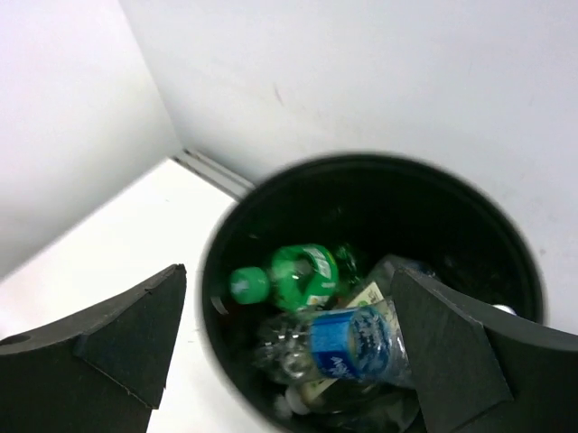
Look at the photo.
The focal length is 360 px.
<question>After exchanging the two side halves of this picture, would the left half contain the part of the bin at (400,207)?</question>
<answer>yes</answer>
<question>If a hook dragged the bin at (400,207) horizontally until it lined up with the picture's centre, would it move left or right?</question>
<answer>left</answer>
